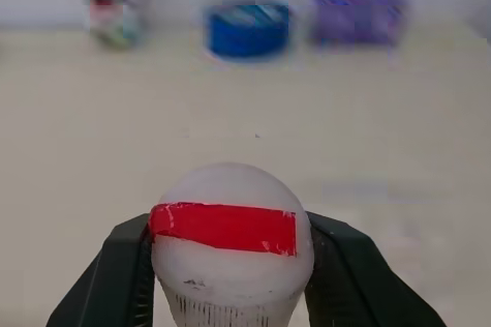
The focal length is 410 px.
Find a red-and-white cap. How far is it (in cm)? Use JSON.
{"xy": [229, 286], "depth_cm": 7.4}
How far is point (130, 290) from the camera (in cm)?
6.5
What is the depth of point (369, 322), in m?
0.061
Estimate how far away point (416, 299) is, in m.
0.064
